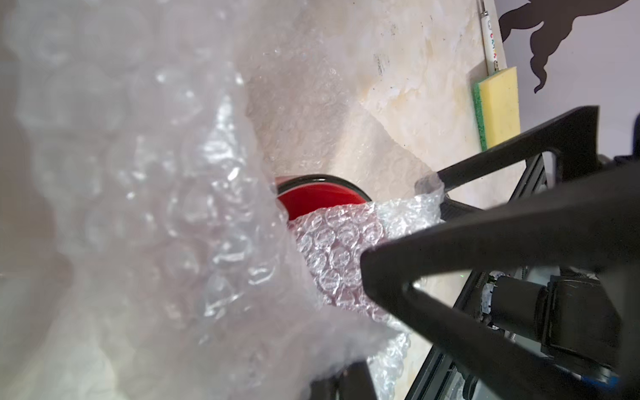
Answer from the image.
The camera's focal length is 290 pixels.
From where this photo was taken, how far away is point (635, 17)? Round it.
Its depth is about 14 inches.
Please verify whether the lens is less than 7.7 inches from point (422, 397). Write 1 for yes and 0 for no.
0
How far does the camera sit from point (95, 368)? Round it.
The depth is 5 inches.
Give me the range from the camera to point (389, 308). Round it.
Approximately 3 inches.
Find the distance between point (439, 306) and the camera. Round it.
Depth: 3 inches.
